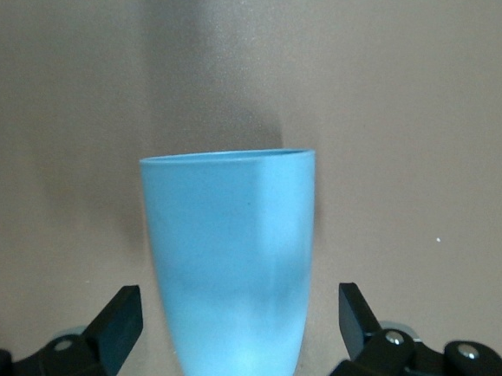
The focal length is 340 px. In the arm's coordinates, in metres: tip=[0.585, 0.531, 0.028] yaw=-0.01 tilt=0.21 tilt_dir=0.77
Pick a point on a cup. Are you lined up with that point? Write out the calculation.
Cup: pixel (229, 215)
Going straight down, the gripper lands at: (241, 291)
Gap right in the picture ~ -0.007 m
Gap up in the picture ~ 0.042 m
Picture right, in the arm's axes = (cos(yaw), sin(yaw)) = (cos(-0.01), sin(-0.01)) = (1.000, -0.010)
Picture up, in the arm's axes = (-sin(yaw), cos(yaw)) = (0.010, 1.000)
Move = gap right * picture right + gap up * picture up = -0.007 * (1.000, -0.010) + 0.042 * (0.010, 1.000) = (-0.007, 0.042) m
Target = tip + move = (0.585, 0.531) + (-0.007, 0.042) = (0.578, 0.573) m
Length of the move = sqrt((-0.007)**2 + 0.042**2) = 0.043 m
Lined up (within 0.02 m)? 0.043 >= 0.02, so no
